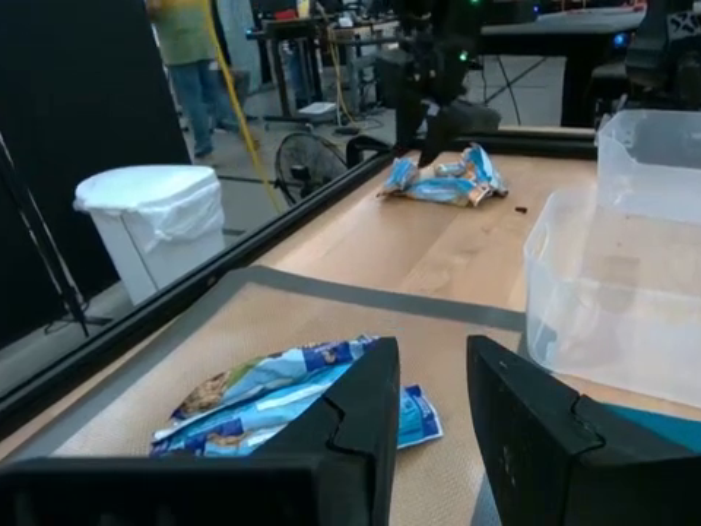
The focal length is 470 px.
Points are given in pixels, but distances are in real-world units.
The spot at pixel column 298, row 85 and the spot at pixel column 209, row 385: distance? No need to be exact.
Going straight from the spot at pixel column 298, row 85 to the spot at pixel column 209, row 385 covers 452 centimetres.
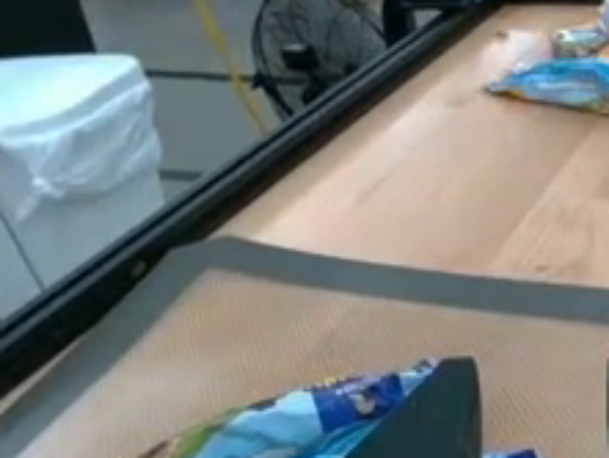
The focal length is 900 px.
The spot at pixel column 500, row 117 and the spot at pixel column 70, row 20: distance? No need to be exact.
Going straight from the spot at pixel column 500, row 117 to the spot at pixel column 70, row 20 covers 212 centimetres.
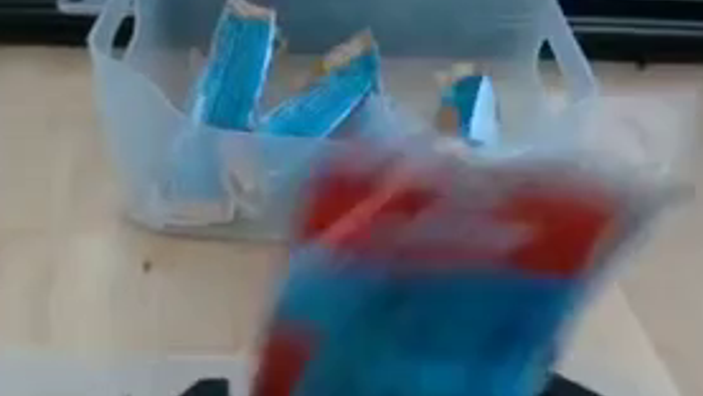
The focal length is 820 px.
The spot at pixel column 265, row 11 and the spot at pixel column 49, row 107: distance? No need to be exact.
Going straight from the spot at pixel column 265, row 11 to the spot at pixel column 49, row 107 covers 12 centimetres.
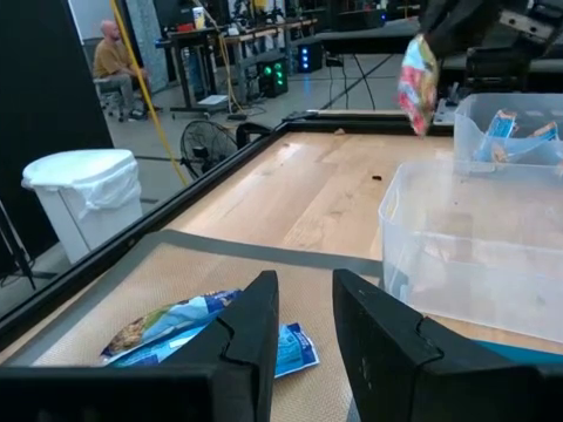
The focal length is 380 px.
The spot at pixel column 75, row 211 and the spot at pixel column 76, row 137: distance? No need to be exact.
Going straight from the spot at pixel column 75, row 211 to the spot at pixel column 76, row 137 covers 82 centimetres.
